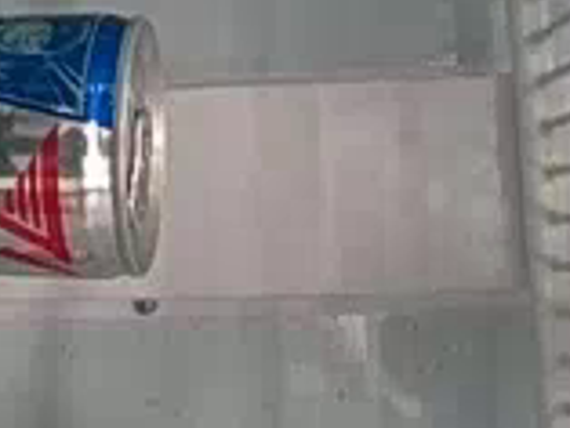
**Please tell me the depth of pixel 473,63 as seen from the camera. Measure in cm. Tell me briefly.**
Pixel 473,63 has a depth from the camera of 32.4 centimetres.

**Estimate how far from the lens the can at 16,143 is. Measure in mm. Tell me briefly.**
The can at 16,143 sits 130 millimetres from the camera.

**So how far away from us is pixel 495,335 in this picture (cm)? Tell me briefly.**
From the viewpoint of this photo, pixel 495,335 is 32.3 centimetres away.

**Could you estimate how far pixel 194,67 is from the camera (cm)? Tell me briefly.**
From where the picture was taken, pixel 194,67 is about 32.0 centimetres away.

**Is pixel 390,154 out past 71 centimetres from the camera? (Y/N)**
N

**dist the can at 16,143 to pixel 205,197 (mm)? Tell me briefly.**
From the can at 16,143 to pixel 205,197 it is 182 millimetres.

